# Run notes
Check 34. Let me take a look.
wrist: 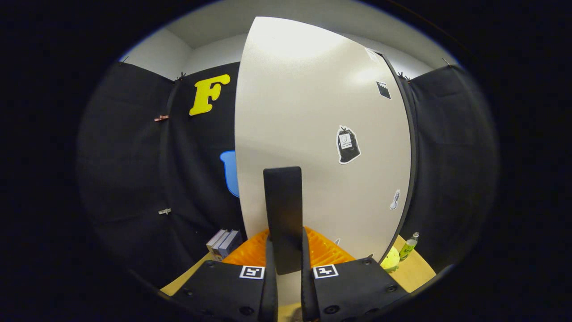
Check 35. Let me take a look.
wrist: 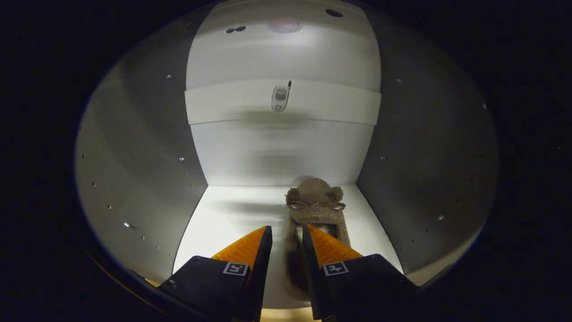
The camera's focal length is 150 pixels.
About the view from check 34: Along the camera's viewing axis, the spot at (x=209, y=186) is 73.2 centimeters out.
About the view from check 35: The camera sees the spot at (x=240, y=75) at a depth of 17.1 centimeters.
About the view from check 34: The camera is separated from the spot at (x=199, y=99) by 68.2 centimeters.
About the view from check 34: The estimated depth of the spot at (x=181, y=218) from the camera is 69.4 centimeters.
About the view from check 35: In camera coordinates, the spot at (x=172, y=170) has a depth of 16.9 centimeters.
